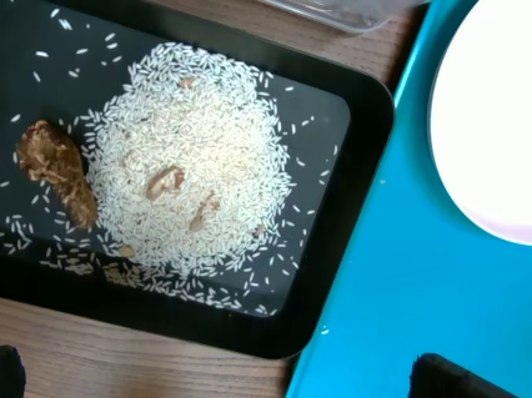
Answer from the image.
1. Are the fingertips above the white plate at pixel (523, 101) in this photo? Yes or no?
No.
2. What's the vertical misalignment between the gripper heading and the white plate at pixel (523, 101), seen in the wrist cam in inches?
Jog 1.1 inches up.
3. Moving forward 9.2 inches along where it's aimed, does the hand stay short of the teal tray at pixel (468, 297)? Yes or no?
No.
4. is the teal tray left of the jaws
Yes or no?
No.
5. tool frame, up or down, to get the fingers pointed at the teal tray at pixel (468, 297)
You'd move down.
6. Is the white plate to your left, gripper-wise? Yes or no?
No.
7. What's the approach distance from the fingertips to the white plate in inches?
Something like 8.1 inches.
